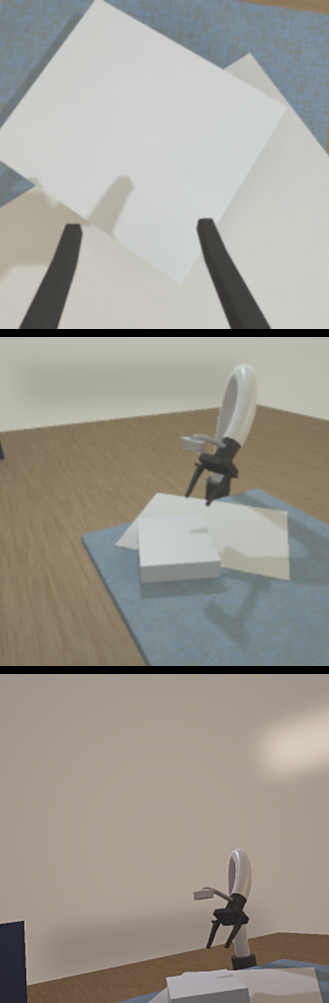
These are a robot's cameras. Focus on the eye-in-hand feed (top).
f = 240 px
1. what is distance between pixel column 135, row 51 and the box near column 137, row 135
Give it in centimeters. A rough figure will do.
about 8 cm
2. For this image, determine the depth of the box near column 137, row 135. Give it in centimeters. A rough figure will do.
about 21 cm
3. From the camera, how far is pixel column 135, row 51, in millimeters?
about 217 mm
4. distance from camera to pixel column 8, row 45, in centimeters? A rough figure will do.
about 26 cm
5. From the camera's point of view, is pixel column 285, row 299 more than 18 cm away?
yes
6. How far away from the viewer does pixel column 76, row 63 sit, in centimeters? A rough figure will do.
about 21 cm
